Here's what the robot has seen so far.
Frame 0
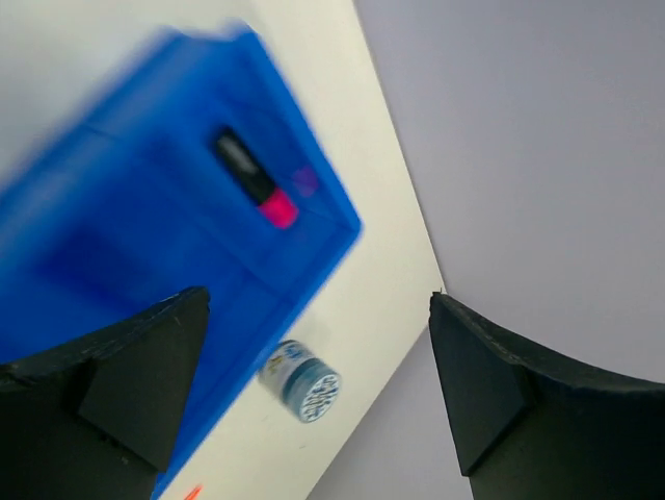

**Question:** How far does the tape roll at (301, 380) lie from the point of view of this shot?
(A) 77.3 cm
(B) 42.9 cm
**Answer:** (B) 42.9 cm

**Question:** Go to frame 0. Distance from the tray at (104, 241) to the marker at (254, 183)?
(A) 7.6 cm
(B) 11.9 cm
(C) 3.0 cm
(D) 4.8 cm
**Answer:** (B) 11.9 cm

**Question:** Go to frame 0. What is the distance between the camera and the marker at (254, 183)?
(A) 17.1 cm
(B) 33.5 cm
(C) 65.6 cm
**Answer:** (B) 33.5 cm

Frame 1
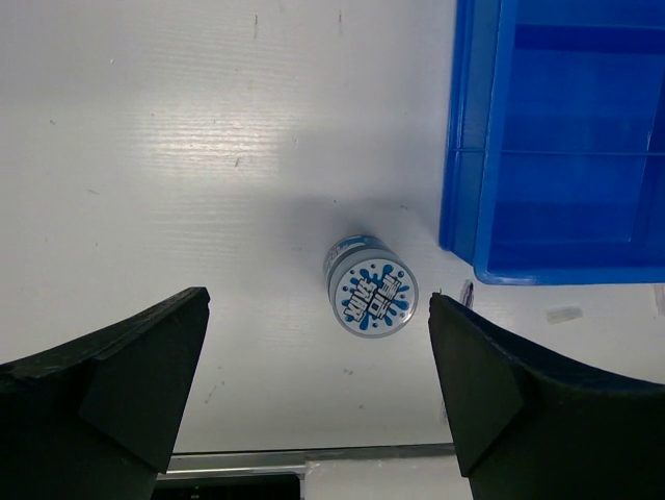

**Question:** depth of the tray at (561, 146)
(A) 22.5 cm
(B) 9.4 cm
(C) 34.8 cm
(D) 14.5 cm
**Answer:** (C) 34.8 cm

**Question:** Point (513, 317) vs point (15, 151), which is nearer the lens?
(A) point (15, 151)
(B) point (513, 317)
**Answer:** (A) point (15, 151)

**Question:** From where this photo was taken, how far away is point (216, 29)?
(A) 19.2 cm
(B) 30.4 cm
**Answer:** (B) 30.4 cm

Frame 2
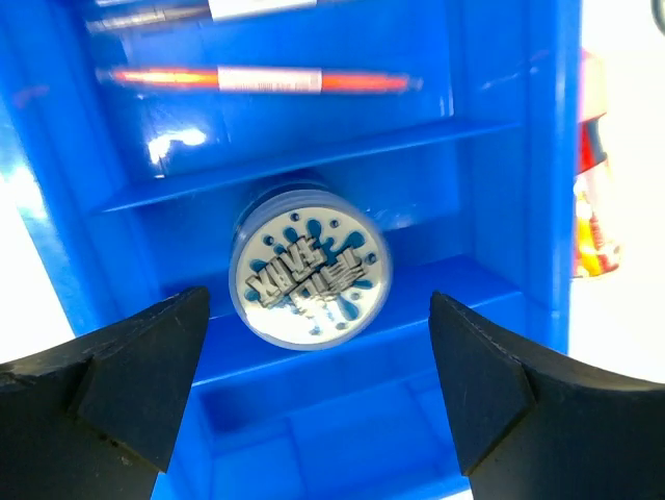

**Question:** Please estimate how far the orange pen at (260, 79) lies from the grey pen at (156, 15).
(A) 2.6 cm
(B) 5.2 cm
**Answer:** (B) 5.2 cm

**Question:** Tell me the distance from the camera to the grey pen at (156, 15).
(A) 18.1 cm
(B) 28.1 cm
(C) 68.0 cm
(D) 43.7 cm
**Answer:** (A) 18.1 cm

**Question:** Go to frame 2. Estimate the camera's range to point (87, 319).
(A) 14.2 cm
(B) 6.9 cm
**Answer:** (A) 14.2 cm

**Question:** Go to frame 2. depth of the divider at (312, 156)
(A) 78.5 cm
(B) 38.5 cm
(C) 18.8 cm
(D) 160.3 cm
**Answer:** (C) 18.8 cm

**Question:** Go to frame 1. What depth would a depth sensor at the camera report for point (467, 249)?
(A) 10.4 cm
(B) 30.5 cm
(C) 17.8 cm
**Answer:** (B) 30.5 cm

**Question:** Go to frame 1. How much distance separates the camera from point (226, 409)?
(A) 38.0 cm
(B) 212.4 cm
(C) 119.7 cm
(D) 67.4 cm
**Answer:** (A) 38.0 cm

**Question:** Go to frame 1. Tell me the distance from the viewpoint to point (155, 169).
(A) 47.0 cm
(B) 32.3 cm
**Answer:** (B) 32.3 cm

